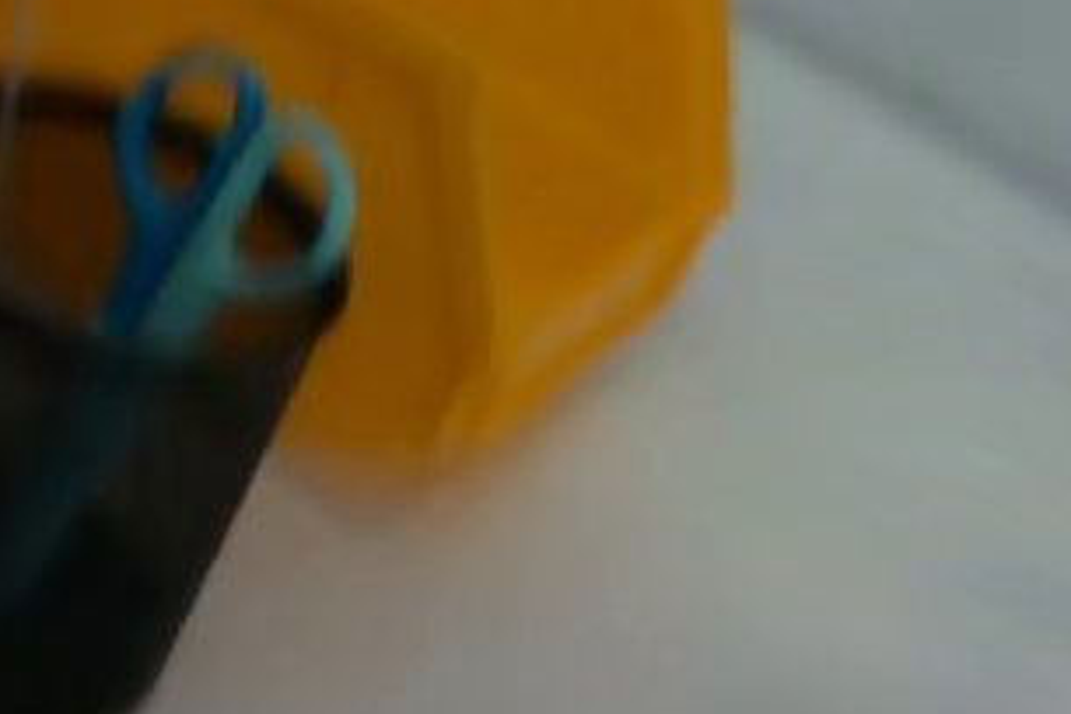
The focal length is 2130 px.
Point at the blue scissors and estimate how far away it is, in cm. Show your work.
Pixel: (187, 271)
Edges: (221, 312), (247, 62)
Size in the image = sqrt((247 - 221)**2 + (312 - 62)**2) = 251 px
True size ~ 4.5 cm
Depth = focal length * true size / size in the image = 2130 * 4.5 / 251 = 38.2 cm
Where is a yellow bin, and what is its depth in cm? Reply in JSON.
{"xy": [505, 33], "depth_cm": 56.5}
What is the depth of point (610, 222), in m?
0.559
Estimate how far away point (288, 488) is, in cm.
48.9
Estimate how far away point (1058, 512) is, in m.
0.622
